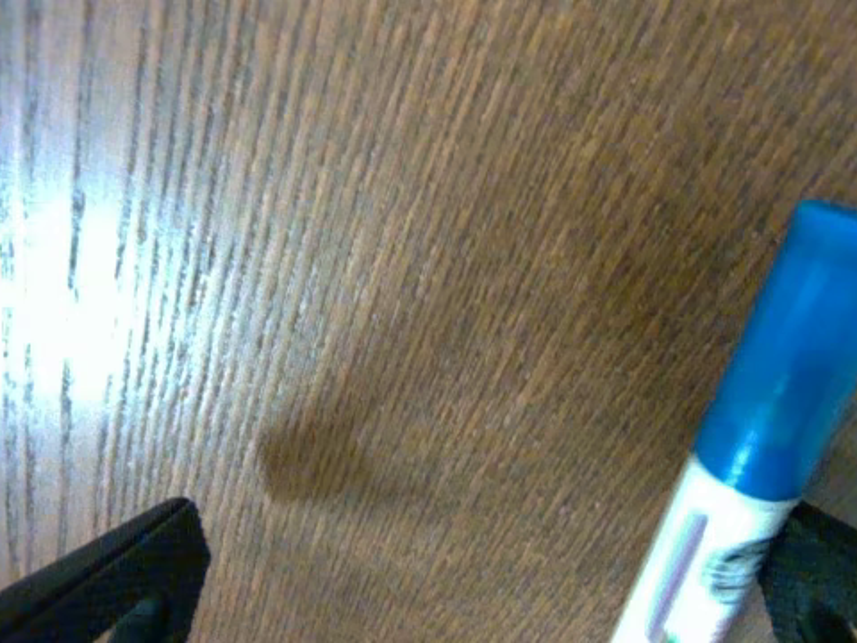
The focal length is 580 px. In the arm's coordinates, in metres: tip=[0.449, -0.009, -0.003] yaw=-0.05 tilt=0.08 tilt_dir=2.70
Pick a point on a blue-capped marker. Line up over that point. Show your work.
Blue-capped marker: at (850, 252)
Spot straight below the gripper: (487, 493)
Offset right in the picture ≈ 0.045 m
Offset up in the picture ≈ 0.049 m
Picture right, in the arm's axes = (cos(yaw), sin(yaw)) = (cos(-0.05), sin(-0.05)) = (0.999, -0.050)
Picture up, in the arm's axes = (-sin(yaw), cos(yaw)) = (0.050, 0.999)
Move = offset right × picture right + offset up × picture up = 0.045 × (0.999, -0.050) + 0.049 × (0.050, 0.999) = (0.047, 0.047) m
New position = tip + move = (0.449, -0.009) + (0.047, 0.047) = (0.496, 0.038) m
Length of the move = √(0.047² + 0.047²) = 0.066 m
Lined up before the move (within 0.02 m)? 0.066 ≥ 0.02, so no
